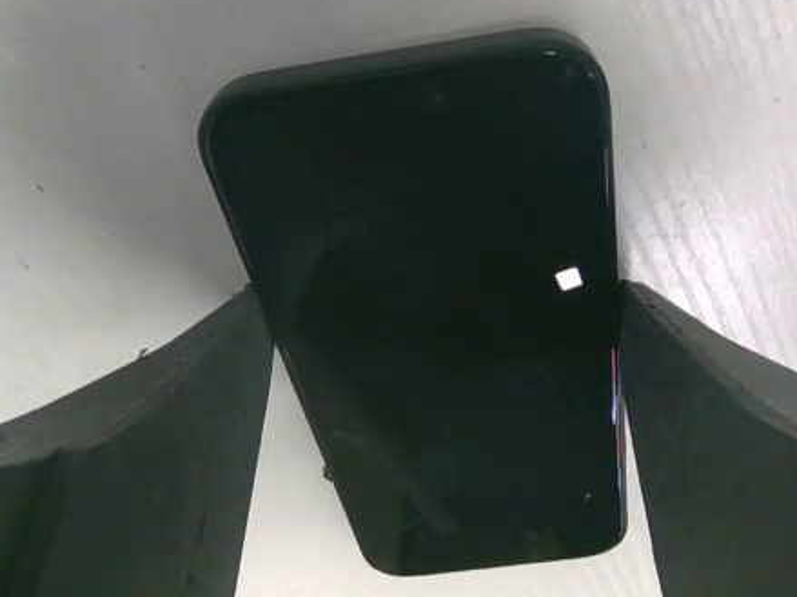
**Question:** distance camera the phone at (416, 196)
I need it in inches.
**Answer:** That's 5.0 inches.

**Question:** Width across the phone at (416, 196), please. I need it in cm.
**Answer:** I'd estimate 7.0 centimeters.

